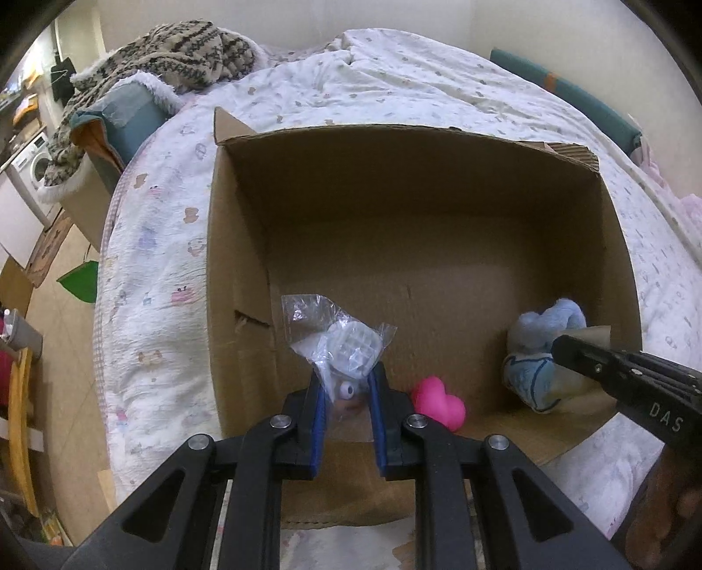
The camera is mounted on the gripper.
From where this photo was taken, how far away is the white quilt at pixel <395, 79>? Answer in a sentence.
The distance between the lens and the white quilt at pixel <395, 79> is 0.580 metres.
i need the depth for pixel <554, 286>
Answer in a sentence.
Seen from the camera, pixel <554, 286> lies at a depth of 0.214 metres.
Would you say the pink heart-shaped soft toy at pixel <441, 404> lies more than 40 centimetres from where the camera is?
no
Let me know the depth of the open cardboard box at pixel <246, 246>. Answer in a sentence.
From the viewpoint of this photo, the open cardboard box at pixel <246, 246> is 0.144 metres away.
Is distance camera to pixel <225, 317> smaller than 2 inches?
no
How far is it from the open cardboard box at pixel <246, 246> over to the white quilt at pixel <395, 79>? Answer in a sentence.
From the open cardboard box at pixel <246, 246> to the white quilt at pixel <395, 79> it is 0.767 metres.
